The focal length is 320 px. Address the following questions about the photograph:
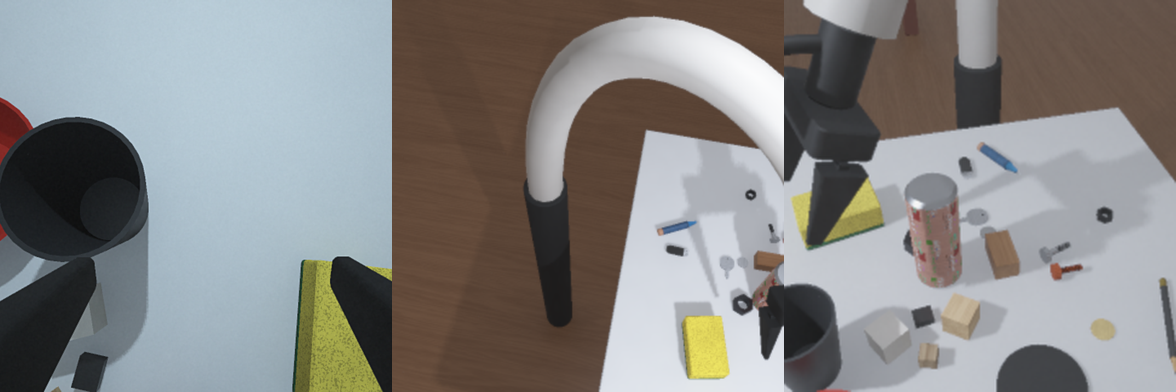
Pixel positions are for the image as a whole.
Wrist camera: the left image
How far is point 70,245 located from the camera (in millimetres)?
205

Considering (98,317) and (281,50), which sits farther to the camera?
(281,50)

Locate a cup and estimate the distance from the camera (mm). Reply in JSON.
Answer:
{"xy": [71, 189], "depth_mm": 244}

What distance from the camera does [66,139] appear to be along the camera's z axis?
0.201 m

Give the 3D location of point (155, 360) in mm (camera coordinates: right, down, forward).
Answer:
(-30, 122, 241)

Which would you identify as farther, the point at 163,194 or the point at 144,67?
the point at 144,67

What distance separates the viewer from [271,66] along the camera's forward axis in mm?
284

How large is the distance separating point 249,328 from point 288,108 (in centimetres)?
18.6

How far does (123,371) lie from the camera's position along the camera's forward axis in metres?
0.241

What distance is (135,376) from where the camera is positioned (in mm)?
240

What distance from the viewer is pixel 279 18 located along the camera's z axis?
0.293m

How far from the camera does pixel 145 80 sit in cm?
28.3

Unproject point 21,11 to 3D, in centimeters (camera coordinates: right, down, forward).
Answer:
(-15.4, -16.4, 29.7)

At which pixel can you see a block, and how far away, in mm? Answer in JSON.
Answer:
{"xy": [89, 372], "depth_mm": 232}

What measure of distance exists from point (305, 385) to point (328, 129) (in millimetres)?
200

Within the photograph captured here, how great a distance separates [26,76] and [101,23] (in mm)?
80

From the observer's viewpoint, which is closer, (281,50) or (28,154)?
(28,154)

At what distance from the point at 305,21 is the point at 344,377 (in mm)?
294

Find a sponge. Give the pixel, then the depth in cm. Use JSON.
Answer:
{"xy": [330, 336], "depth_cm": 20.5}

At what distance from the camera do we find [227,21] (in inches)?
11.52
